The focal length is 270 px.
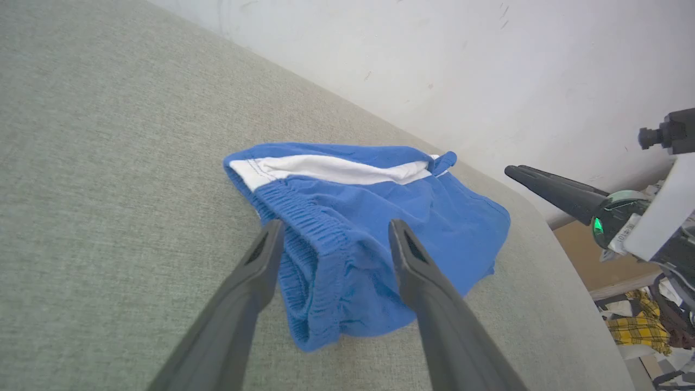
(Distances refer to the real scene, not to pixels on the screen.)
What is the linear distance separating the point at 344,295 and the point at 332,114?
0.229 m

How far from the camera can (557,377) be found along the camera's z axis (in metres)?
0.283

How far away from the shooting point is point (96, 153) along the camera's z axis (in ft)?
0.478

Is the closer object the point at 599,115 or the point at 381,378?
the point at 381,378

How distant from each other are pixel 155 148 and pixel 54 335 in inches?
4.20

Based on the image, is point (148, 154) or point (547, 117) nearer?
point (148, 154)

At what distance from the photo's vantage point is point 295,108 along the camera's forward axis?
10.96 inches

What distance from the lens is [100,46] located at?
0.190 m

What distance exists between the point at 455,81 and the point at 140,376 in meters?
0.599

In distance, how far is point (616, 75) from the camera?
1.757 feet

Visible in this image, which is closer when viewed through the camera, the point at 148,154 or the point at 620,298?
the point at 148,154

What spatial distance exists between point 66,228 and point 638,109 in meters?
1.006

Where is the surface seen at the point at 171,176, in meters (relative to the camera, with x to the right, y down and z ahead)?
(-0.105, -0.008, 0.161)

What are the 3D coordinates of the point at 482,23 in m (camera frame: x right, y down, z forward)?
(0.233, -0.281, 0.442)

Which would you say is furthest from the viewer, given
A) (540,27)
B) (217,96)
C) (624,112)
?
(624,112)

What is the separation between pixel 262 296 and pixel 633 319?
169.2 cm

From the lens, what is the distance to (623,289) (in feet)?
3.126

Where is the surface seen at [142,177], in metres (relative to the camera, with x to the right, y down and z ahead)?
(-0.116, -0.007, 0.152)

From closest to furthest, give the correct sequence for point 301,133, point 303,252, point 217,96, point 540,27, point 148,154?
point 303,252 < point 148,154 < point 217,96 < point 301,133 < point 540,27

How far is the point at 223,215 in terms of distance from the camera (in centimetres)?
16.5

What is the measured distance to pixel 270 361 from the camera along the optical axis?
5.47 inches

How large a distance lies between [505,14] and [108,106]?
55.1 centimetres

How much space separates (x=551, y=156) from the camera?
0.739m
